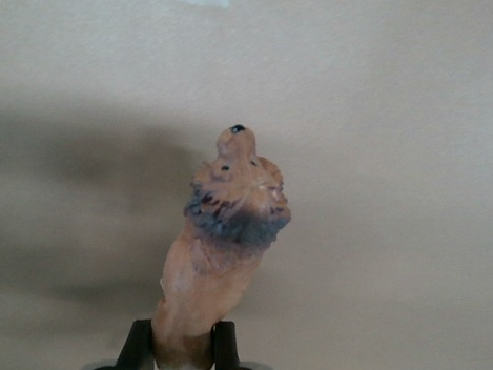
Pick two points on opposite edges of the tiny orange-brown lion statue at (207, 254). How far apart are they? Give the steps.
Real size ≈ 2.9 cm
Opposite edges: (176, 237), (251, 278)
Size in pixels = √((251 - 176)² + (278 - 237)²) = 85 px
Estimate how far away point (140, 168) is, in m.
0.21
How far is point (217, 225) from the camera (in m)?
0.12
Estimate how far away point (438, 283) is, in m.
0.26
